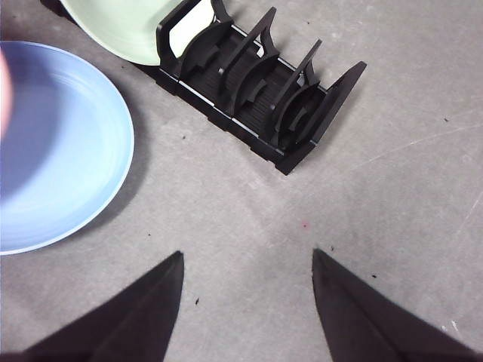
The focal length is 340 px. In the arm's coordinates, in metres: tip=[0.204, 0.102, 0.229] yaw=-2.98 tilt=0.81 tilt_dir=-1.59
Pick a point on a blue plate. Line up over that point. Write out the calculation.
Blue plate: at (68, 145)
Spot straight below the gripper: (203, 303)
Gap right in the picture ≈ -0.137 m
Gap up in the picture ≈ 0.137 m
Picture right, in the arm's axes = (cos(yaw), sin(yaw)) = (cos(-2.98), sin(-2.98)) = (-0.987, -0.161)
Picture up, in the arm's axes = (-sin(yaw), cos(yaw)) = (0.161, -0.987)
Move = gap right × picture right + gap up × picture up = -0.137 × (-0.987, -0.161) + 0.137 × (0.161, -0.987) = (0.157, -0.113) m
Target = tip + move = (0.204, 0.102) + (0.157, -0.113) = (0.361, -0.011) m
Length of the move = √(0.157² + (-0.113)²) = 0.193 m
Lined up to begin with (within 0.02 m)? 0.193 ≥ 0.02, so no
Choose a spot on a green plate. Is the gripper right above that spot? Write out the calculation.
Green plate: at (123, 26)
Spot straight below the gripper: (203, 303)
Gap right in the picture ≈ -0.098 m
Gap up in the picture ≈ 0.247 m
Picture right, in the arm's axes = (cos(yaw), sin(yaw)) = (cos(-2.98), sin(-2.98)) = (-0.987, -0.161)
Picture up, in the arm's axes = (-sin(yaw), cos(yaw)) = (0.161, -0.987)
Move = gap right × picture right + gap up × picture up = -0.098 × (-0.987, -0.161) + 0.247 × (0.161, -0.987) = (0.136, -0.228) m
Target = tip + move = (0.204, 0.102) + (0.136, -0.228) = (0.340, -0.126) m
Length of the move = √(0.136² + (-0.228)²) = 0.265 m
Lined up (within 0.02 m)? 0.265 ≥ 0.02, so no
